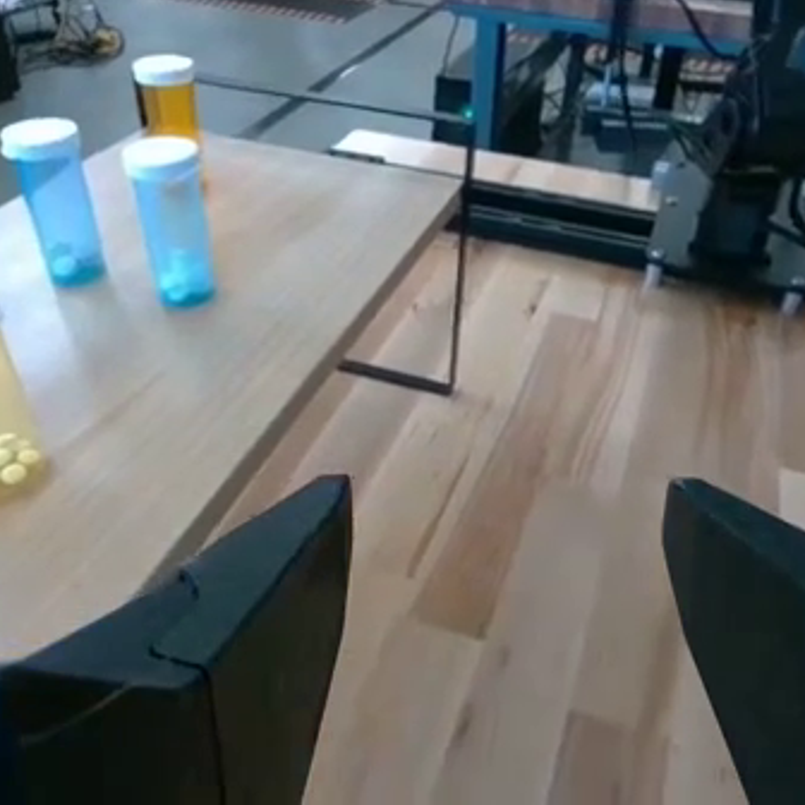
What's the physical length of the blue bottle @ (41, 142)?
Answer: 6.4 centimeters
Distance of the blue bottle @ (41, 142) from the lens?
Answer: 28.5 centimeters
